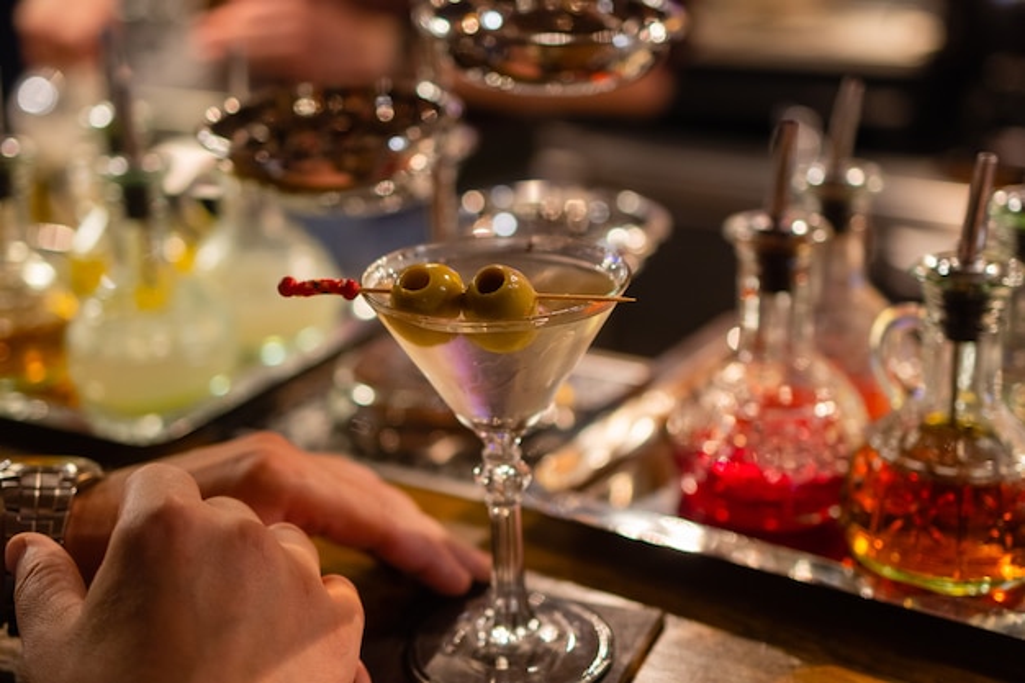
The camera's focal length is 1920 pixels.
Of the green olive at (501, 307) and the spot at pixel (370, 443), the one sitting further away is the spot at pixel (370, 443).
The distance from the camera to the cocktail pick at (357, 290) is 26 in.
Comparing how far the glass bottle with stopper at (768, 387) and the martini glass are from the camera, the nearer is the martini glass.
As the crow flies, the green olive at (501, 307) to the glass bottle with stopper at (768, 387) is 7 in.
